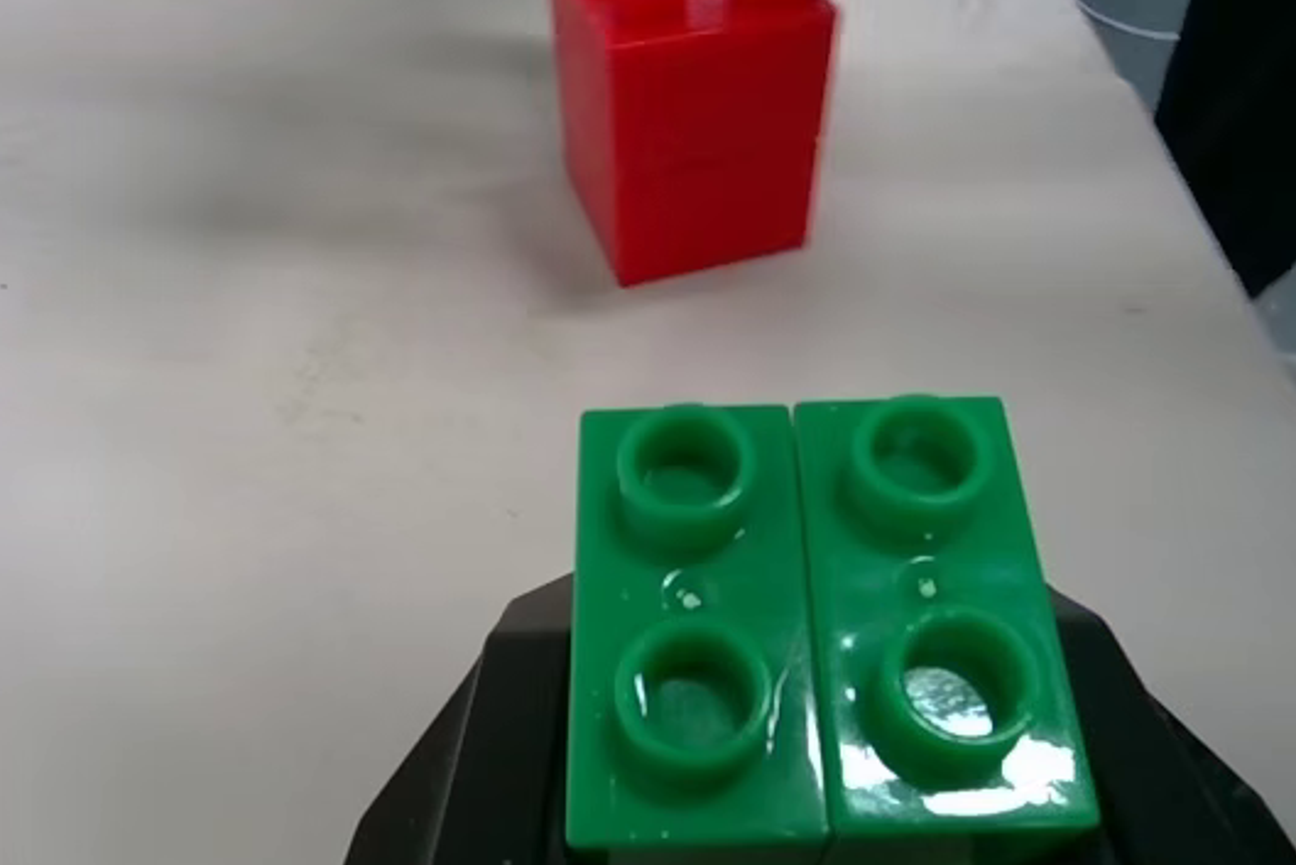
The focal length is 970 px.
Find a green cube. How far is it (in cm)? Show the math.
Pixel: (696, 800)
Endpoints: (574, 654), (809, 654)
Apparent span = 809 - 574 = 235 px
Actual span ≈ 1.6 cm
Distance = focal length * actual span / apparent span = 970 * 1.6 / 235 = 6.6 cm
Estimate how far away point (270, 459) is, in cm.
12.2
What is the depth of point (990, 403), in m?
0.07
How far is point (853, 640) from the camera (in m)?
0.07
